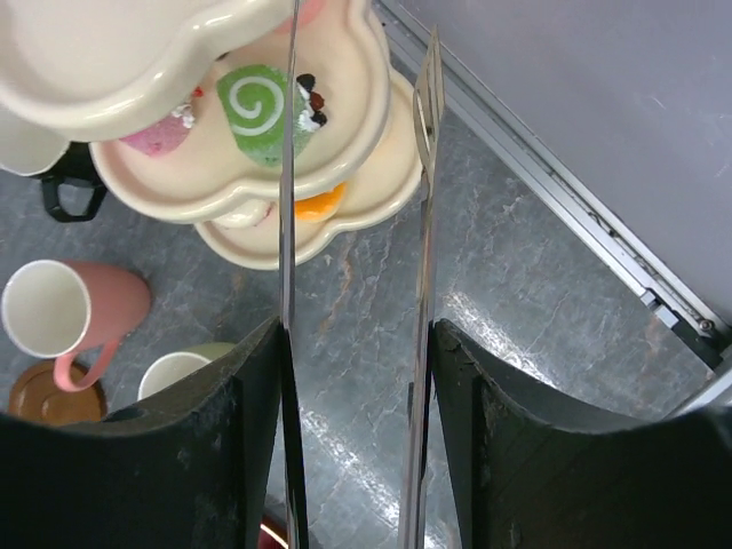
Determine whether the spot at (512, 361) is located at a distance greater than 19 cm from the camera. yep
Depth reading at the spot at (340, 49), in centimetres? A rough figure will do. roughly 30 cm
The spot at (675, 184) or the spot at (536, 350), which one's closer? the spot at (675, 184)
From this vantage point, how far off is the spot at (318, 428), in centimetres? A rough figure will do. roughly 45 cm
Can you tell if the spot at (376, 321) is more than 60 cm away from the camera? nope
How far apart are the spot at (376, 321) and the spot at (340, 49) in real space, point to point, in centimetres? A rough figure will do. roughly 24 cm
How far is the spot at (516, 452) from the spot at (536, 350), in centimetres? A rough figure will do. roughly 38 cm
